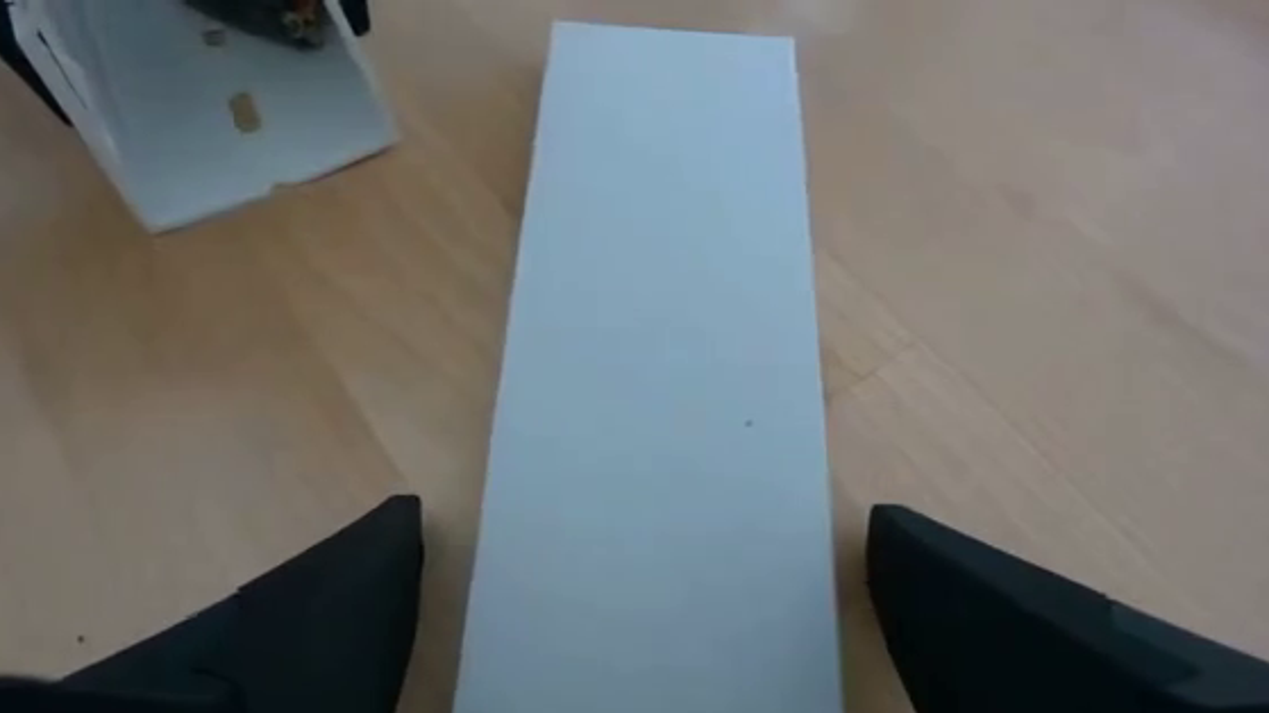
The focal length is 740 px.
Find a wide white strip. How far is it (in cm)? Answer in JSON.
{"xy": [648, 705], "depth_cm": 8.8}
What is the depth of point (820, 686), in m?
0.090
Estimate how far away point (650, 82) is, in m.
0.131
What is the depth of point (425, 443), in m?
0.114
